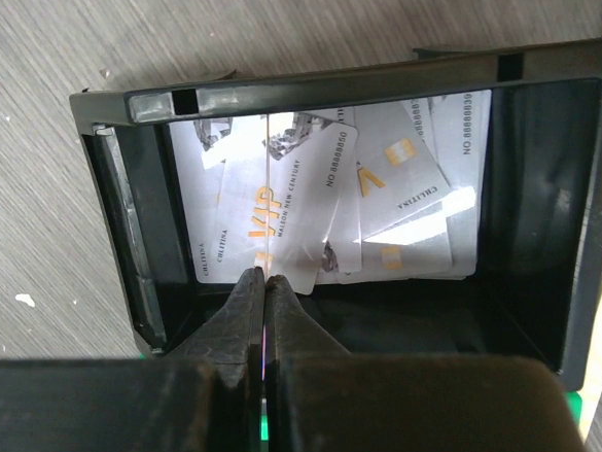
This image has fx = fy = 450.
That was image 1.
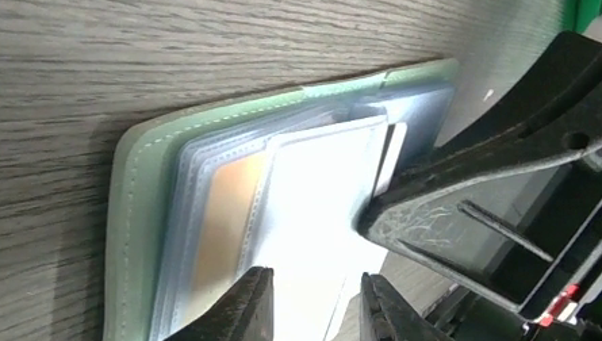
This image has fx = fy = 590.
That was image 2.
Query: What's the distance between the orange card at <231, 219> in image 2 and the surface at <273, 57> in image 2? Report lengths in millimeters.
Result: 39
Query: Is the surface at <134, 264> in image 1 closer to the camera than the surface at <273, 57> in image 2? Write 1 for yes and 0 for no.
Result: 0
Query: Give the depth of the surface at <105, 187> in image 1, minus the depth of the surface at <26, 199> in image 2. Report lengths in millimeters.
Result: 66
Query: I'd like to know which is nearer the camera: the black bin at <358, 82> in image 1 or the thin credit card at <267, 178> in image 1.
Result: black bin
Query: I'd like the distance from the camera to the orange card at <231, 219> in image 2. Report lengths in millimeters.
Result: 137
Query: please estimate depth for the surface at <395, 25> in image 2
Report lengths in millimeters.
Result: 179
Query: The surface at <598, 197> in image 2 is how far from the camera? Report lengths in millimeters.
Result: 205
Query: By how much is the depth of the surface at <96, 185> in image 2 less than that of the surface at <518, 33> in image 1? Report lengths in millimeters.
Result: 80
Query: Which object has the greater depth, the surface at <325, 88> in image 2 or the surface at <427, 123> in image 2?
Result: surface at <427, 123> in image 2
